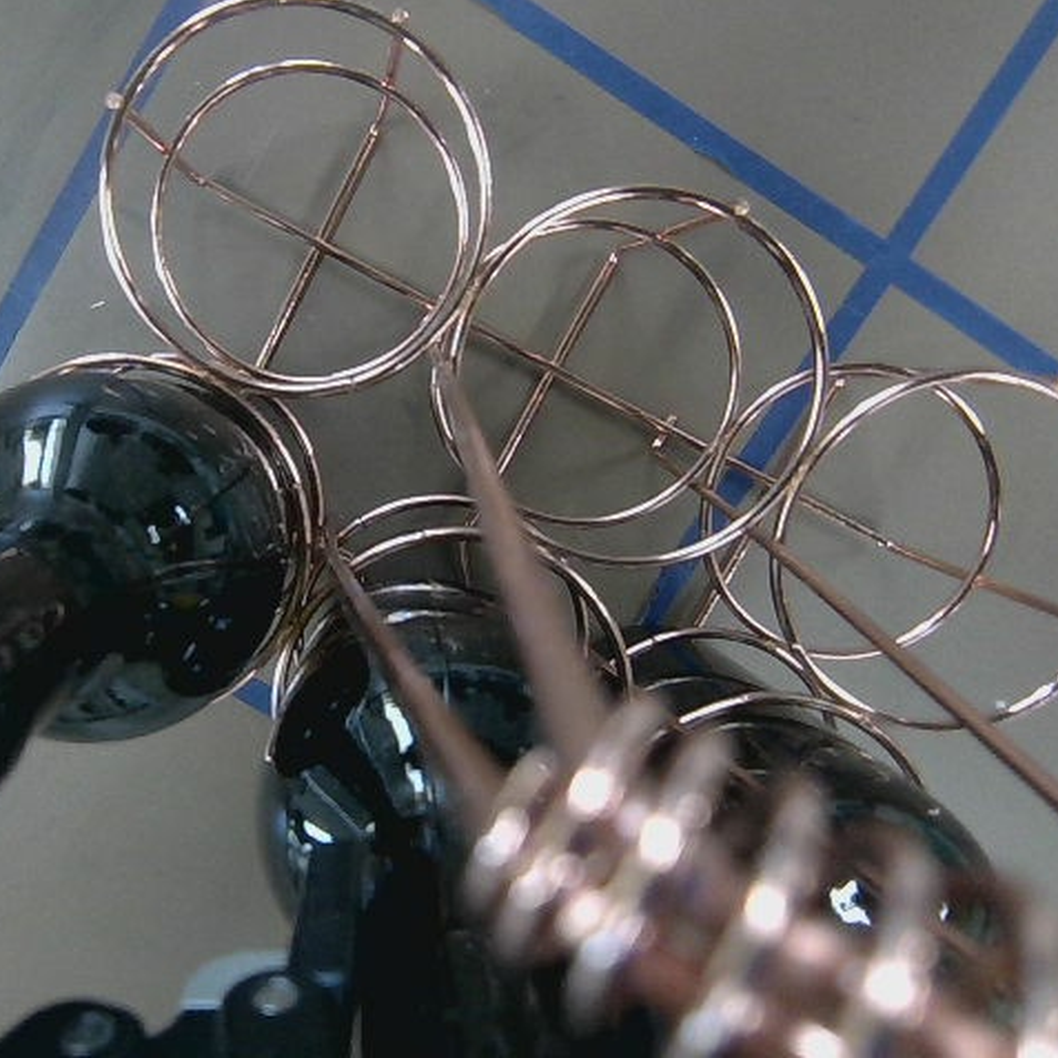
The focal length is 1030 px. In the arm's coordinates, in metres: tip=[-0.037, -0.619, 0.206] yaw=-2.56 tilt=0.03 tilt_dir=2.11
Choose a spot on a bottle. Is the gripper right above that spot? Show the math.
Bottle: pixel (105, 548)
Going straight down, the gripper lands at: (457, 904)
Offset right in the image ≈ -0.058 m
Offset up in the image ≈ 0.054 m
Image right, in the arm's axes = (cos(yaw), sin(yaw)) = (cos(-2.56), sin(-2.56)) = (-0.836, -0.549)
Image up, in the arm's axes = (-sin(yaw), cos(yaw)) = (0.549, -0.836)
Move = offset right · image right + offset up · image up = -0.058 · (-0.836, -0.549) + 0.054 · (0.549, -0.836) = (0.078, -0.013) m
Goal = tip + move = (-0.037, -0.619) + (0.078, -0.013) = (0.041, -0.632) m
Distance to move = √(0.078² + (-0.013)²) = 0.079 m
Lined up (within 0.02 m)? 0.079 ≥ 0.02, so no
